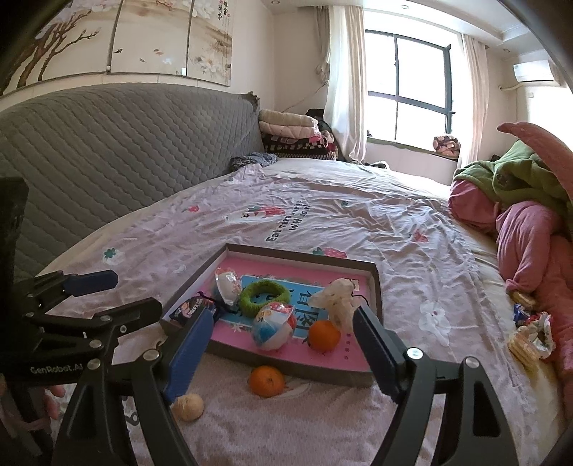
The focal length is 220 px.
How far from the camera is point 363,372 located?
7.75 inches

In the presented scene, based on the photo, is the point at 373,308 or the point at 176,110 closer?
the point at 373,308

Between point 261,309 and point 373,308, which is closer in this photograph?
point 261,309

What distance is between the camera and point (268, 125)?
5.528 feet

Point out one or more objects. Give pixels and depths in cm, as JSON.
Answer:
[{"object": "beige ball", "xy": [188, 407], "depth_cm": 16.5}]

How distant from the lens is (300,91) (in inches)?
87.36

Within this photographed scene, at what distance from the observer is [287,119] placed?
165.3cm

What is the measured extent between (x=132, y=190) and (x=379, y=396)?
3.130 ft

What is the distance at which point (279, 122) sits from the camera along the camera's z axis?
167.1cm

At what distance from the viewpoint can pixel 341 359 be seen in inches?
9.62

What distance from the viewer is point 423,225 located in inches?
22.21

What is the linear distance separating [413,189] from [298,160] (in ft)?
2.903

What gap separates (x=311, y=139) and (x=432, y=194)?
44.90 inches

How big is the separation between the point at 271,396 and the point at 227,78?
2.067m

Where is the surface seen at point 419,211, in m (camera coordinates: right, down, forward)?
(0.481, -0.140, 0.670)

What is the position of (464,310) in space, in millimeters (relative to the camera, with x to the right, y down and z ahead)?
(329, 108, 291)

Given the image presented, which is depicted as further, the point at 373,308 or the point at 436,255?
the point at 436,255

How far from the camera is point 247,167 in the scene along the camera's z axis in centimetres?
100.7
